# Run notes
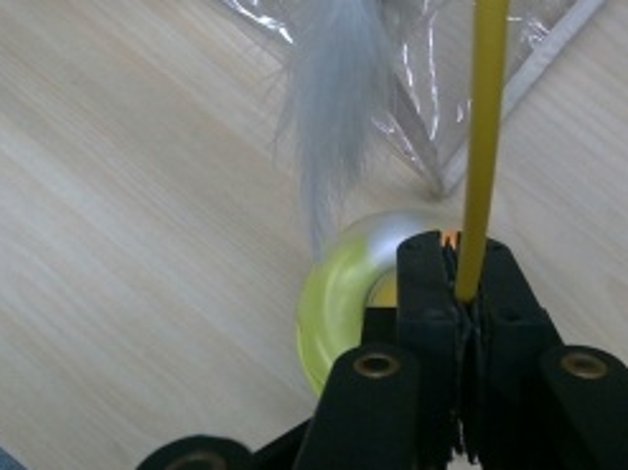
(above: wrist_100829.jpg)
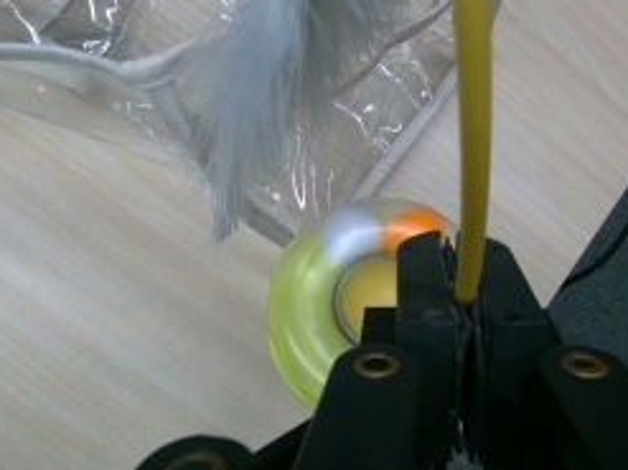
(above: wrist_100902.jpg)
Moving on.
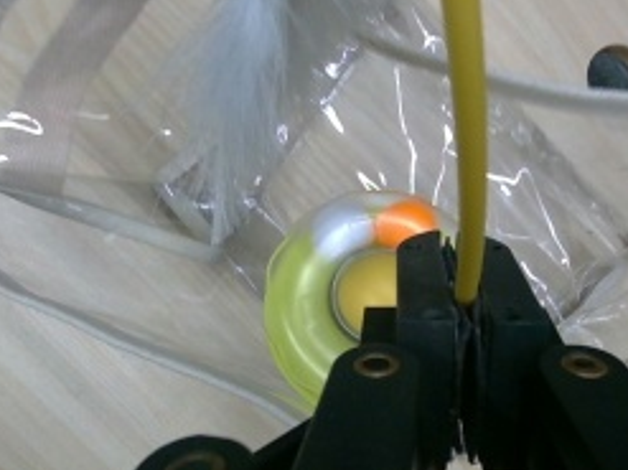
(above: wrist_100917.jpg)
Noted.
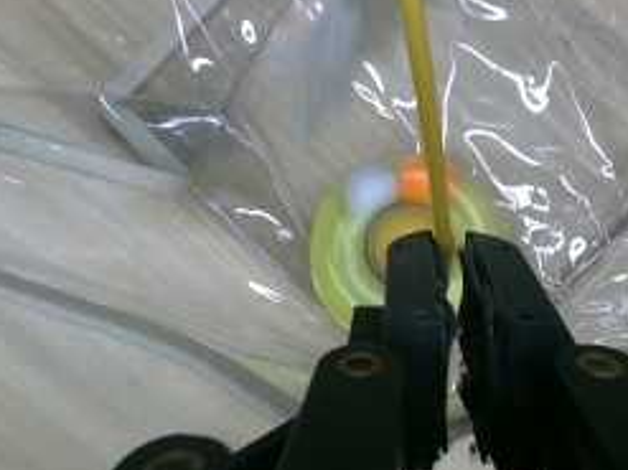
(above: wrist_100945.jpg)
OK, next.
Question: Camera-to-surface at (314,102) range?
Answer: Estimated at 285 mm.

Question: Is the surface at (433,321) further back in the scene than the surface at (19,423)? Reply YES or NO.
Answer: NO.

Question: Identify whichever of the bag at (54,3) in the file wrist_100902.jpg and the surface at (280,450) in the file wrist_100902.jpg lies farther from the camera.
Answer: Looks like the bag at (54,3) in the file wrist_100902.jpg.

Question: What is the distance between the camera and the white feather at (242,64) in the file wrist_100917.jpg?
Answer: About 350 mm from the camera.

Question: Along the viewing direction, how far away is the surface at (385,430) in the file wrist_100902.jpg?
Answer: Around 61 mm.

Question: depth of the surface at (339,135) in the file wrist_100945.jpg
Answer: Roughly 285 mm from the viewpoint.

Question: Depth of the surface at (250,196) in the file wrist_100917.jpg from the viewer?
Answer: Roughly 346 mm from the viewpoint.

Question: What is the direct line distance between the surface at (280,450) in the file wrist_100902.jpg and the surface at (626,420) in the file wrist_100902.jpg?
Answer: Around 41 mm, point to point.

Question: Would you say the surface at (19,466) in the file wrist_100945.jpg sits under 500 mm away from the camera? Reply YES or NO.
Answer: YES.

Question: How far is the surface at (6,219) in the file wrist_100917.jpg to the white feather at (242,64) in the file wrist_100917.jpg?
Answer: It comes to 163 mm.

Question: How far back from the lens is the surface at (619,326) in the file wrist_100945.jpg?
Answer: I'd estimate 282 mm.

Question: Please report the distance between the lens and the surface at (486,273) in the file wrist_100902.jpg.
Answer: It's 92 mm away.

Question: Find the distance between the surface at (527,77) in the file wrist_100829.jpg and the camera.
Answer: The surface at (527,77) in the file wrist_100829.jpg sits about 271 mm away.

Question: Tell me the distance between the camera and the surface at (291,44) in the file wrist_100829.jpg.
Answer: Depth: 293 mm.

